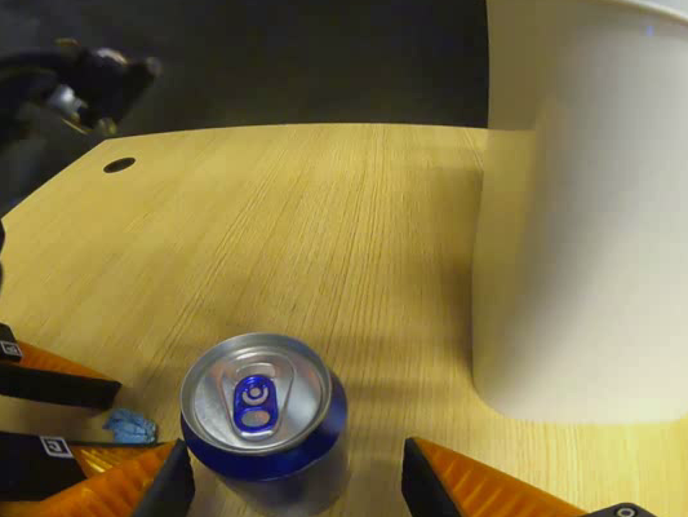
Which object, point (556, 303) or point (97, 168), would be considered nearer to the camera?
point (556, 303)

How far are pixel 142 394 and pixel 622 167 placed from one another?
0.979 feet

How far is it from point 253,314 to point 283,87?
0.405 meters

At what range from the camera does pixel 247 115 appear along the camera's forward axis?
587 mm

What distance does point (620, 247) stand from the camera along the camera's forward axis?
0.143m

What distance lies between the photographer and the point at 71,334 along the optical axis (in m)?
0.279

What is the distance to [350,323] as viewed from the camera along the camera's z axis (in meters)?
0.288

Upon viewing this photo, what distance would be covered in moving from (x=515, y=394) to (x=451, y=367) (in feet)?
0.170

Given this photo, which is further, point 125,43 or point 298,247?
point 125,43

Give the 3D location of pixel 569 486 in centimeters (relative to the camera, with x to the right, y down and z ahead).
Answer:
(14.0, 14.8, 18.1)

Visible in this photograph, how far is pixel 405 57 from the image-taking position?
1.548ft

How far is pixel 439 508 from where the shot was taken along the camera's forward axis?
96 mm

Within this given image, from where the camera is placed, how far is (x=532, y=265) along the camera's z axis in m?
0.173

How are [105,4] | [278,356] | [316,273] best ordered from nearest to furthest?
[278,356] → [316,273] → [105,4]

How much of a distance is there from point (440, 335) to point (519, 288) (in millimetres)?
102

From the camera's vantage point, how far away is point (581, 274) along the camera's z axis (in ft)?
0.517

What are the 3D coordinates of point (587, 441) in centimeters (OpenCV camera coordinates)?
(16.0, 12.7, 20.4)

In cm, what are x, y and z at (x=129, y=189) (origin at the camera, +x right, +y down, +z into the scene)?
(-26.7, -10.2, 46.4)

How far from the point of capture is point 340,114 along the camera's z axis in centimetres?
56.7

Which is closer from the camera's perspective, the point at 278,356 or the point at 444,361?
the point at 278,356

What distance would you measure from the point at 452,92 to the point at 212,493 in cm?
55.9

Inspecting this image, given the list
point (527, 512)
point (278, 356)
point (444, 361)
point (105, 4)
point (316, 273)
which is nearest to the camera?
point (527, 512)

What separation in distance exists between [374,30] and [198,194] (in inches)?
12.57
